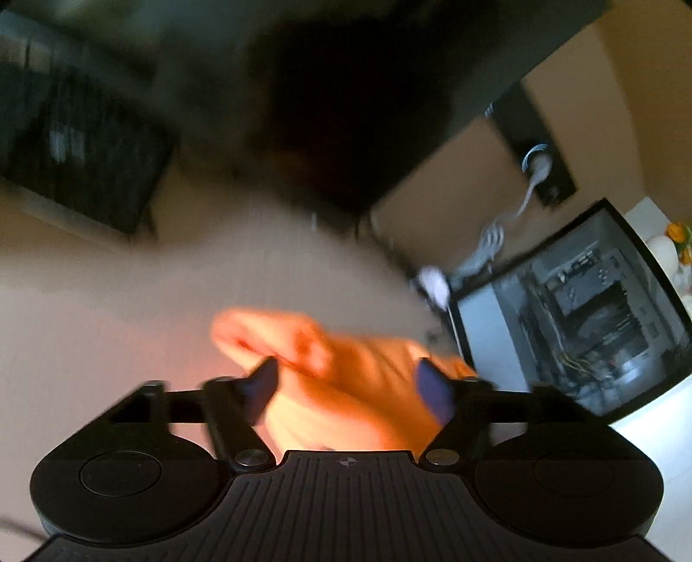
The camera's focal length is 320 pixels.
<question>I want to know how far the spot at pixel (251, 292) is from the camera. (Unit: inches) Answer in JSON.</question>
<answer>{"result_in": 12.9}</answer>
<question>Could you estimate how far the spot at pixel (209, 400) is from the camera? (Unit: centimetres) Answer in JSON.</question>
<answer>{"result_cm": 8.5}</answer>
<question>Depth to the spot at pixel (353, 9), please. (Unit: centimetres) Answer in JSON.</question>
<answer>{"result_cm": 18.0}</answer>
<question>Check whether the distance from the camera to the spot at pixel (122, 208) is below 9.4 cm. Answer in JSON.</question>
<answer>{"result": false}</answer>
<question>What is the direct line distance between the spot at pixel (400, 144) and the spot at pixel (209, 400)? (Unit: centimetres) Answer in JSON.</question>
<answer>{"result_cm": 26.6}</answer>
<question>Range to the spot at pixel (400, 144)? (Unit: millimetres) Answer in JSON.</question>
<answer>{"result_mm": 273}</answer>
